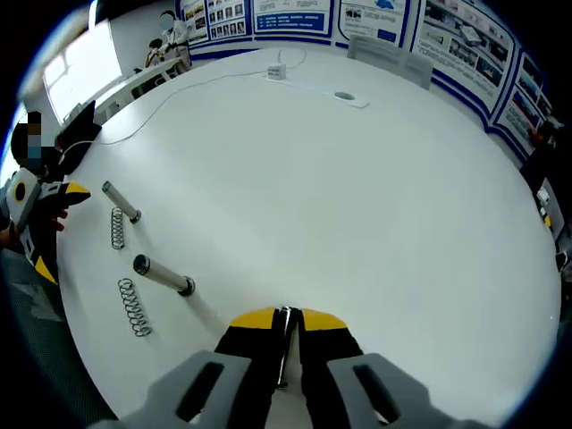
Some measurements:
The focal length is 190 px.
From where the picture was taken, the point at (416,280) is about 13 cm away.
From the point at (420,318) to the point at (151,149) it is 39 cm.
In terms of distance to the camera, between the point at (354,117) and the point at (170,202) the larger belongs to the point at (354,117).
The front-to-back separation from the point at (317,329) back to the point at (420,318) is 3 cm.
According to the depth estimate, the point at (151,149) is 22 cm from the camera.
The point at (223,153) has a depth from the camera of 20 cm.
